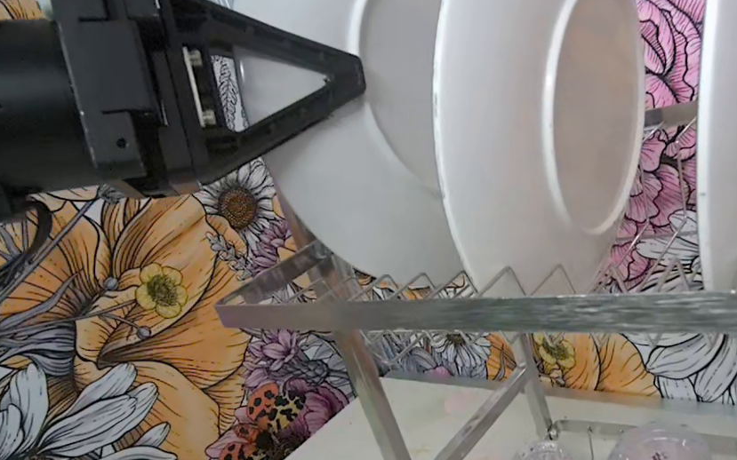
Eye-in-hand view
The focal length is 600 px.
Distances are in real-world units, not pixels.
**Straight-line distance, the spot at pixel (x=135, y=439) to the spot at pixel (x=52, y=402)? Answer in a sentence.**
I get 4 inches.

**quick check: the spot at pixel (x=87, y=312) or the spot at pixel (x=662, y=102) closer to cam? Answer in a sentence.**
The closer one is the spot at pixel (x=662, y=102).

**Out of the spot at pixel (x=135, y=439) and the spot at pixel (x=316, y=75), which one is the farther away? Tell me briefly.**
the spot at pixel (x=135, y=439)

**How far is the spot at pixel (x=266, y=215) from where the picture was taken? Tell me briefly.**
Around 37 inches.

